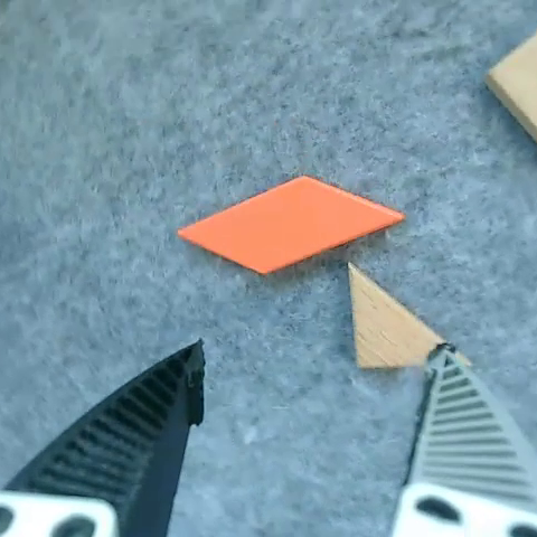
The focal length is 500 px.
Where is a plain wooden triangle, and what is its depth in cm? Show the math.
Location: (385, 324)
Endpoints: (355, 351), (397, 300)
Span in the image = √((397 - 355)² + (351 - 300)²) = 66 px
True span ≈ 2.2 cm
Depth = focal length · true span / span in the image = 500 · 2.2 / 66 = 16.7 cm
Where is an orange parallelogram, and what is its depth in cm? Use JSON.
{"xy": [290, 222], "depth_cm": 16.6}
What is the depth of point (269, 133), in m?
0.17
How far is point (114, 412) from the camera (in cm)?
9.8
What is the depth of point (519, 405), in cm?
16.3
